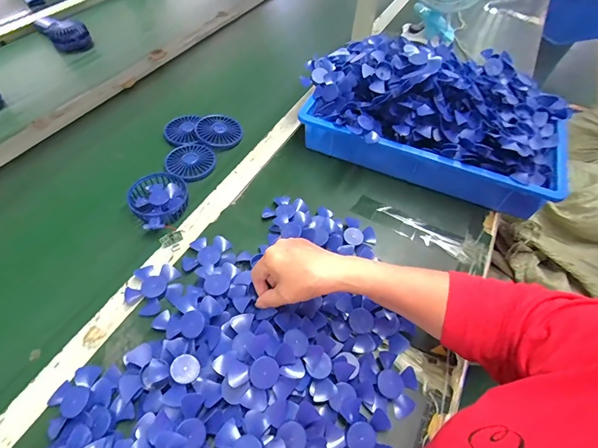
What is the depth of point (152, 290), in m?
0.47
